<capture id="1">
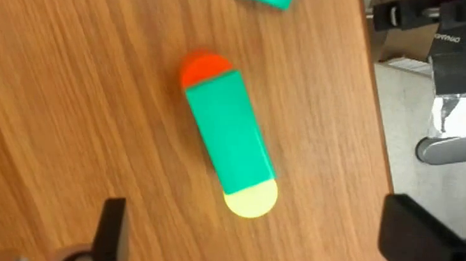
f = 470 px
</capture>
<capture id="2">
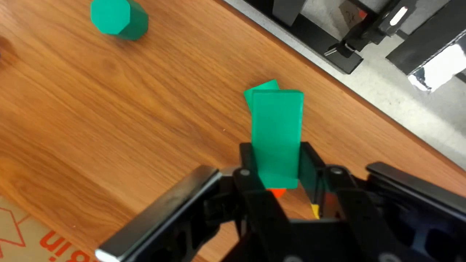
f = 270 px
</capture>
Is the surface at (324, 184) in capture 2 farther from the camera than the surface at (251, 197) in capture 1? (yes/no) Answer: no
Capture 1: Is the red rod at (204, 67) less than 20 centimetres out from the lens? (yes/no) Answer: no
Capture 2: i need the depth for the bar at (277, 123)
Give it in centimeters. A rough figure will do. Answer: 16 centimetres
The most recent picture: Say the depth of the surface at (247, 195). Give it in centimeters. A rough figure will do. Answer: 10 centimetres
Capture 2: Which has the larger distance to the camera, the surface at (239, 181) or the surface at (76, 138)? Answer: the surface at (76, 138)
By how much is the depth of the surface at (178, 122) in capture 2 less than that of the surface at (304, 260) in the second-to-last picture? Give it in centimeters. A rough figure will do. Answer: 6 centimetres
